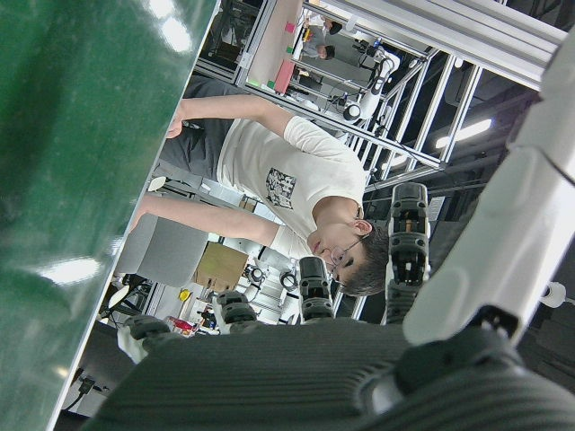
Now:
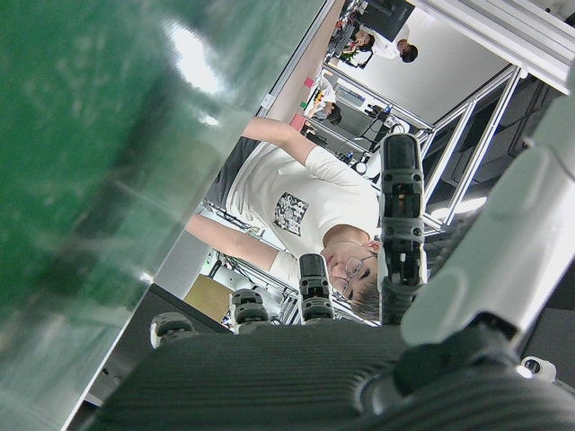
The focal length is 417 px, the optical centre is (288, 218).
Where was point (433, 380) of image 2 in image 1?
on the gripper
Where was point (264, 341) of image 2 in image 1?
on the gripper
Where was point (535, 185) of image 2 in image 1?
moved
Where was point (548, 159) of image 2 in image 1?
moved
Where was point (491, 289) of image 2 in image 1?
moved
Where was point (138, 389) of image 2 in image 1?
on the gripper
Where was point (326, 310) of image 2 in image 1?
on the gripper
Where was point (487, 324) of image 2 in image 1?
on the gripper
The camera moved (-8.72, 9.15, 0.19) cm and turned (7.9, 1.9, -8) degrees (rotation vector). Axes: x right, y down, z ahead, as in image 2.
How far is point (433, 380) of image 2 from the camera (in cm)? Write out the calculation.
Same point in image 1: it moves with the camera, so can't triangulate
Estimated depth ≈ 8.1 cm
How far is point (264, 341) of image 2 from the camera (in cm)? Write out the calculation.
Same point in image 1: it moves with the camera, so can't triangulate
Estimated depth ≈ 10.2 cm
